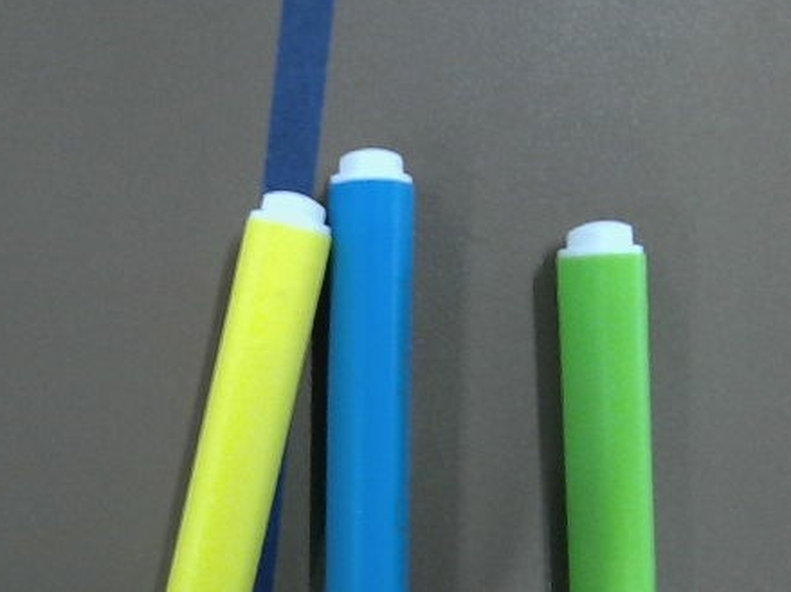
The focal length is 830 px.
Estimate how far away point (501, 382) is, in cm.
15.7
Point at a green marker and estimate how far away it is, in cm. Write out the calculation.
Location: (599, 263)
Opposite edges: (567, 483), (651, 480)
Span in pixels = √((651 − 567)² + (483 − 480)²) = 84 px
Real span ≈ 1.4 cm
Distance = focal length × real span ÷ span in pixels = 830 × 1.4 ÷ 84 = 13.8 cm
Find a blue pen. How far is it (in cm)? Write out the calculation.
Location: (372, 188)
Opposite edges: (329, 445), (408, 445)
Span in pixels = 408 − 329 = 79 px
Real span ≈ 1.4 cm
Distance = focal length × real span ÷ span in pixels = 830 × 1.4 ÷ 79 = 14.7 cm
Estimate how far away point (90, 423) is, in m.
0.157
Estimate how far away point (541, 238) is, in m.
0.157
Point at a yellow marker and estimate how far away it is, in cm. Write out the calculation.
Location: (280, 274)
Opposite edges: (195, 462), (276, 480)
Span in pixels = √((276 − 195)² + (480 − 462)²) = 83 px
Real span ≈ 1.5 cm
Distance = focal length × real span ÷ span in pixels = 830 × 1.5 ÷ 83 = 15.0 cm
